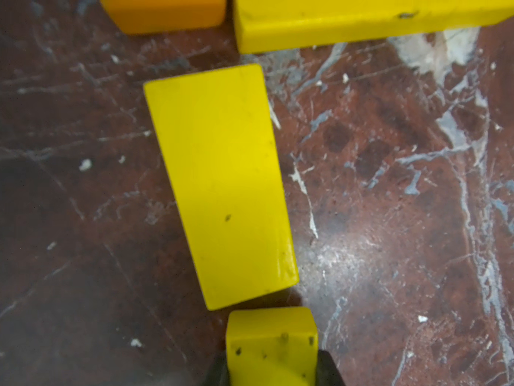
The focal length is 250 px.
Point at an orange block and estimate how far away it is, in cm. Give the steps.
Position in the image: (138, 16)
Endpoints: (111, 17), (224, 17)
Span in the image = 224 - 111 = 113 px
True span ≈ 2.7 cm
Depth = focal length * true span / span in the image = 250 * 2.7 / 113 = 6.0 cm
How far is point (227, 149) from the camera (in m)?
0.067
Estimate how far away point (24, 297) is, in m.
0.078
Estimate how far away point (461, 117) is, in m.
0.094
